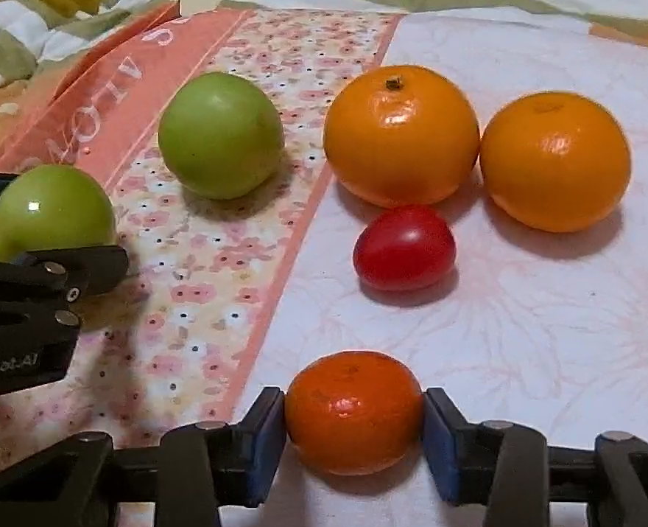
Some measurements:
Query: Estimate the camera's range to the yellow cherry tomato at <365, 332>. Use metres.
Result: Yellow cherry tomato not visible.
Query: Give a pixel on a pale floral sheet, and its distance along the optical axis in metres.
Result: <636, 334>, 0.173 metres
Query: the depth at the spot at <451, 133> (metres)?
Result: 0.195 metres.
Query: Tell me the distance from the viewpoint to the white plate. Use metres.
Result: Not in the image.
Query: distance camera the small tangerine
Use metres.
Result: 0.129 metres.
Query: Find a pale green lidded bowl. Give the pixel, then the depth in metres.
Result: Not in view.
